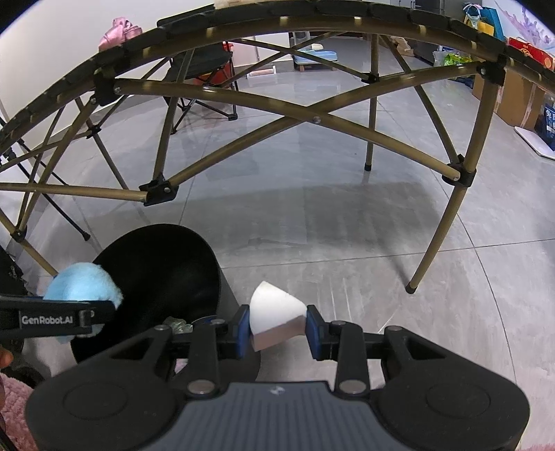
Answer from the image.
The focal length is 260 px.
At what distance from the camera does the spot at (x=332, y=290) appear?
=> 20.7in
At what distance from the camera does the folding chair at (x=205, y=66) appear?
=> 36.8in
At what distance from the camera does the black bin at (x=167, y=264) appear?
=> 14.2in
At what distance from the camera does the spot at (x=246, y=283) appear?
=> 21.9in
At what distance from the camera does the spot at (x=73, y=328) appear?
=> 4.4in
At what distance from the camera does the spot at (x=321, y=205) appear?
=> 26.4in
